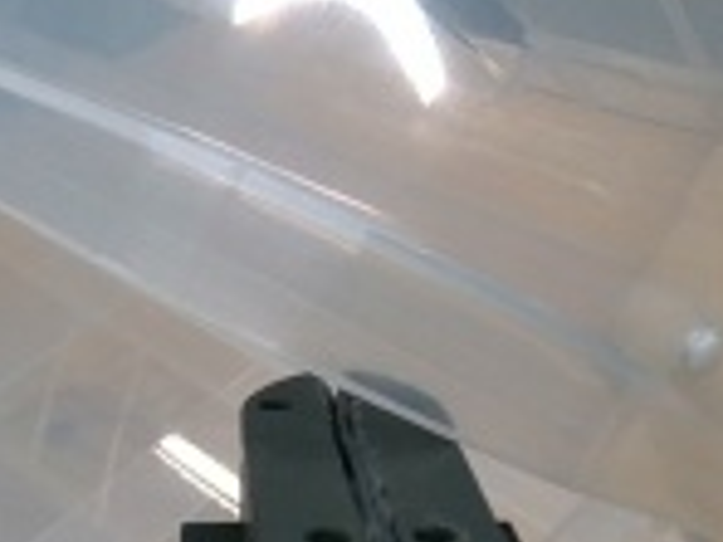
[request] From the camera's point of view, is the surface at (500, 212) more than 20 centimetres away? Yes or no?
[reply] no
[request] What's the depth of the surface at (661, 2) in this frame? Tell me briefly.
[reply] Roughly 12.2 centimetres from the viewpoint.
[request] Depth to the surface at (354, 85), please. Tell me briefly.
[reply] It's roughly 12.2 centimetres from the lens.
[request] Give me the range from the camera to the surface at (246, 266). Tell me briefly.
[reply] I'd estimate 10.9 centimetres.
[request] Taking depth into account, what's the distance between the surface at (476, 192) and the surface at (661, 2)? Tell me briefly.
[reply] Straight line: 3.0 centimetres.
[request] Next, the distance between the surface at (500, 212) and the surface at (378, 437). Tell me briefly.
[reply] 3.2 centimetres or so.
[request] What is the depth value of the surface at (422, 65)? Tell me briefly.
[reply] The surface at (422, 65) sits about 12.1 centimetres away.
